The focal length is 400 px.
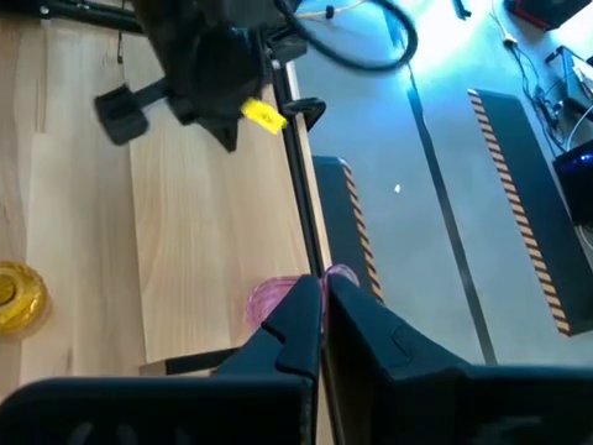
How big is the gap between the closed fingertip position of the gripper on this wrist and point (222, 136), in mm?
299

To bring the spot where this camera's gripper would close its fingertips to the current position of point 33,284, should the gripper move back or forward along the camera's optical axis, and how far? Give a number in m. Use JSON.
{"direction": "forward", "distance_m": 0.217}

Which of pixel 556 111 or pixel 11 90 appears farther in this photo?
pixel 556 111

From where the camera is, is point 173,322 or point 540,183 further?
point 540,183

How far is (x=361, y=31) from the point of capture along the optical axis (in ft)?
7.269

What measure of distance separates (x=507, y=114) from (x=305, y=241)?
249.1 cm

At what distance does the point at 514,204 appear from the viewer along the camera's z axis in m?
2.243

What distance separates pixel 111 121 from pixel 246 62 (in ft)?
0.380

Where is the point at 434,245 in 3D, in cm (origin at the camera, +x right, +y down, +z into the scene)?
(63.3, 10.5, 186.4)

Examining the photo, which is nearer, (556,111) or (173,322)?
(173,322)

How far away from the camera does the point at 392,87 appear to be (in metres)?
2.142

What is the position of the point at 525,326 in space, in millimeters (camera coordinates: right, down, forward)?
(1095, 499, 1939)

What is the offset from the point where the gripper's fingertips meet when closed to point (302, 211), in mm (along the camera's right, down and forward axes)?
(0, -33, 436)

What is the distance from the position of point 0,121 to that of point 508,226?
224.3 centimetres

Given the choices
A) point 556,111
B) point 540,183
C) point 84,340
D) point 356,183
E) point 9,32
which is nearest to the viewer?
point 84,340

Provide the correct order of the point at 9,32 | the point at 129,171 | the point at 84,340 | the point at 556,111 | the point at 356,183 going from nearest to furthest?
the point at 84,340 < the point at 129,171 < the point at 9,32 < the point at 356,183 < the point at 556,111

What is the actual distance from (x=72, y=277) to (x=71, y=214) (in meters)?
0.071

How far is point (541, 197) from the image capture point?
2372 mm

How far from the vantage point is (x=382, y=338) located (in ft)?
0.228

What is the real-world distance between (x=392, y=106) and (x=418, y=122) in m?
0.167

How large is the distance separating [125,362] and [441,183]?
1891mm

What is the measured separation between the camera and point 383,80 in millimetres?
2130

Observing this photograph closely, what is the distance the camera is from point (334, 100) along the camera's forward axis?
6.325 feet

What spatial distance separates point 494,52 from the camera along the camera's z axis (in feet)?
8.990

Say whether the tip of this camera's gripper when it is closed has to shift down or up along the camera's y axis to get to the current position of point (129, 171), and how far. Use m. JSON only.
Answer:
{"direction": "up", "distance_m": 0.075}

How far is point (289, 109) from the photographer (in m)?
0.586

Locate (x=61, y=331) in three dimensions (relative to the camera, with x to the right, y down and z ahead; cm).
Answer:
(-23.5, 10.9, 39.1)
